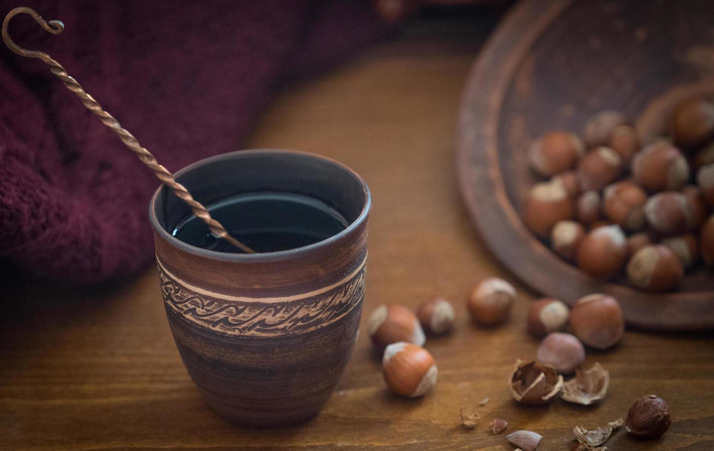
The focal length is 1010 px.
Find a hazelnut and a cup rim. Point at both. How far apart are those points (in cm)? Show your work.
Hazelnut: pixel (547, 206), depth ≈ 43.6 cm
Cup rim: pixel (258, 256), depth ≈ 30.2 cm
Gap across the image ≈ 11.3 cm
Depth gap = 43.6 - 30.2 = 13.4 cm
Distance = √(gap across the image² + depth gap²) = √(11.3² + 13.4²) = 17.5 cm
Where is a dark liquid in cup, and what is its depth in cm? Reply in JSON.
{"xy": [265, 223], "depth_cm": 35.7}
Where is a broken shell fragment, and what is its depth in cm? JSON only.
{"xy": [535, 383], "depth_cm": 35.1}
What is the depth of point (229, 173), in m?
0.352
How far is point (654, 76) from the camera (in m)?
0.496
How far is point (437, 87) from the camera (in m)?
0.572
